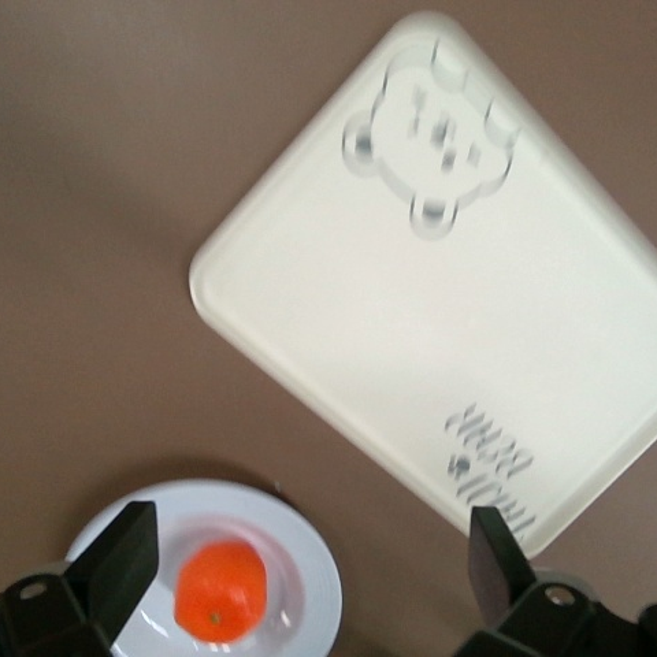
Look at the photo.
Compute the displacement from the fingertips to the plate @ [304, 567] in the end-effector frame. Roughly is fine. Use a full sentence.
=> The fingertips will meet the plate after a gripper-frame move of 2 cm left, 15 cm down and 25 cm forward.
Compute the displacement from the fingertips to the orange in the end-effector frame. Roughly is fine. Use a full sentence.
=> The fingertips will meet the orange after a gripper-frame move of 8 cm left, 15 cm down and 22 cm forward.
